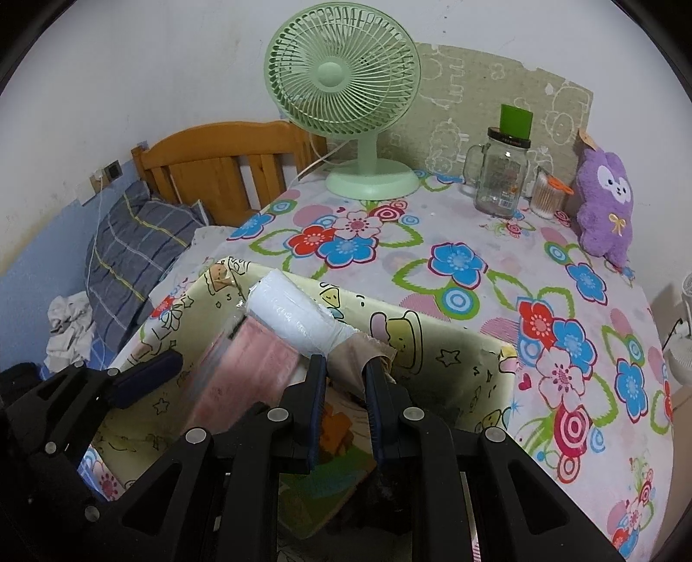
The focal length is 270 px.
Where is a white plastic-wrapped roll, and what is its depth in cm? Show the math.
Position in the image: (277, 303)
Edges: (282, 338), (312, 299)
Apparent span = √((312 - 282)² + (338 - 299)²) = 49 px
Real span ≈ 2.6 cm
Depth = focal length × real span / apparent span = 270 × 2.6 / 49 = 14.3 cm
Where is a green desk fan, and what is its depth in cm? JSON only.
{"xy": [342, 69], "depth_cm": 23.3}
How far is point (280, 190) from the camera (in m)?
0.672
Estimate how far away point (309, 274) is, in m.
0.301
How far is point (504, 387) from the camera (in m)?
0.102
